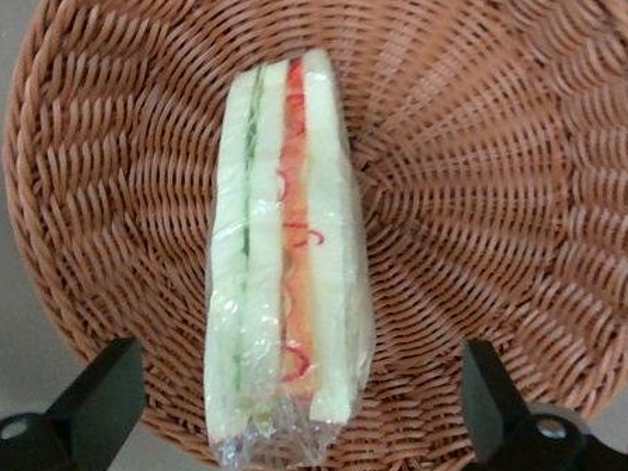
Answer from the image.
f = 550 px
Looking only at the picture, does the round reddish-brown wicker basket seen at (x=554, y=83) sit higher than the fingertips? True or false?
True.
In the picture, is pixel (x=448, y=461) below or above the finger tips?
In the picture, pixel (x=448, y=461) is below the finger tips.
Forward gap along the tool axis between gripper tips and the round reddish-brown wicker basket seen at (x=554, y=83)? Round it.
Still 9 cm.
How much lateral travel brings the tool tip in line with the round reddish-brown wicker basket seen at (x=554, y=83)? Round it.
It comes to 11 cm to the right.
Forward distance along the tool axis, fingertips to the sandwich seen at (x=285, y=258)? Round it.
Something like 3 cm.
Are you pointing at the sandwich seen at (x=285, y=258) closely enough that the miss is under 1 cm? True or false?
False
